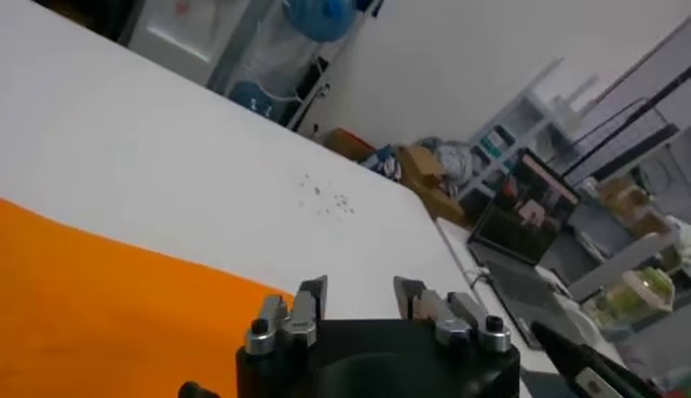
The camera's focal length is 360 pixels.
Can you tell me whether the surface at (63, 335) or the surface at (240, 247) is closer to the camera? The surface at (63, 335).
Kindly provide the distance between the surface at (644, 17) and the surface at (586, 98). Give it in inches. 21.1 in.
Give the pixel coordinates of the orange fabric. (108, 313)
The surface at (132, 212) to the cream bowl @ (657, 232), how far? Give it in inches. This photo doesn't show any cream bowl.
